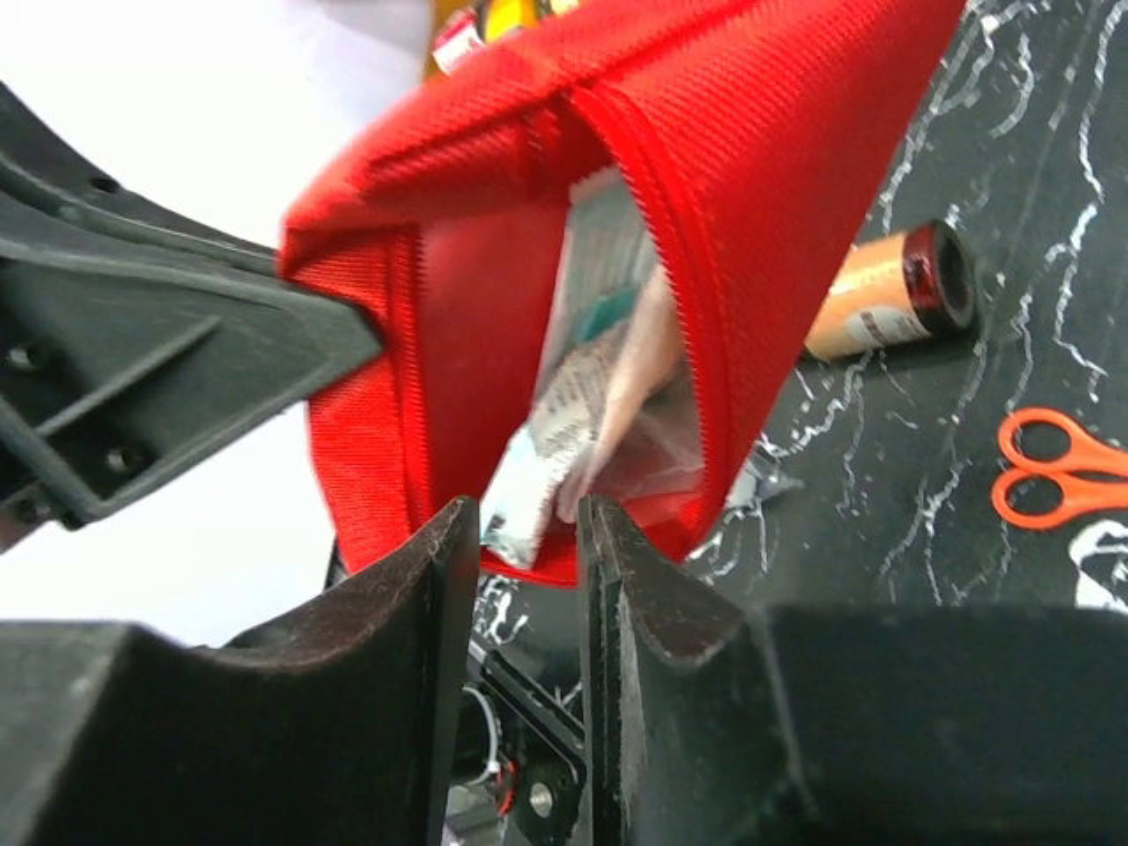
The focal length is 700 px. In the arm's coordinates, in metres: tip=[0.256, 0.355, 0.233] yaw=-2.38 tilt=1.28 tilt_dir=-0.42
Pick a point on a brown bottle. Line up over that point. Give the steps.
Brown bottle: pixel (882, 291)
Spot straight below the gripper: (947, 538)
Offset right in the picture ≈ 0.004 m
Offset up in the picture ≈ 0.094 m
Picture right, in the arm's axes = (cos(yaw), sin(yaw)) = (cos(-2.38), sin(-2.38)) = (-0.724, -0.690)
Picture up, in the arm's axes = (-sin(yaw), cos(yaw)) = (0.690, -0.724)
Move = offset right · picture right + offset up · picture up = 0.004 · (-0.724, -0.690) + 0.094 · (0.690, -0.724) = (0.062, -0.071) m
New position = tip + move = (0.256, 0.355) + (0.062, -0.071) = (0.318, 0.284) m
Length of the move = √(0.062² + (-0.071)²) = 0.094 m
Already lined up (within 0.02 m)? 0.094 ≥ 0.02, so no
